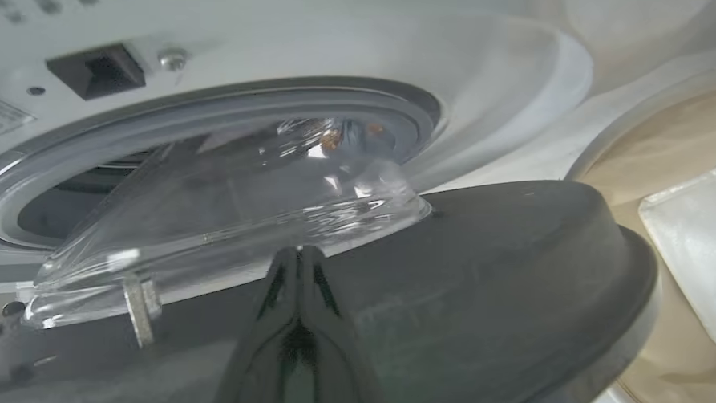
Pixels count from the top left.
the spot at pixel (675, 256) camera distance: 374 millimetres.
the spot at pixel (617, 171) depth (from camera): 319 millimetres.
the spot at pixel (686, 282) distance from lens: 371 millimetres.
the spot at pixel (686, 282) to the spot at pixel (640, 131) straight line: 180 millimetres.
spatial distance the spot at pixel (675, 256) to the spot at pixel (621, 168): 121 millimetres.
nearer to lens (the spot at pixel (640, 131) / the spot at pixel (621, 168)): The spot at pixel (640, 131).
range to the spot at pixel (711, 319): 361 millimetres.
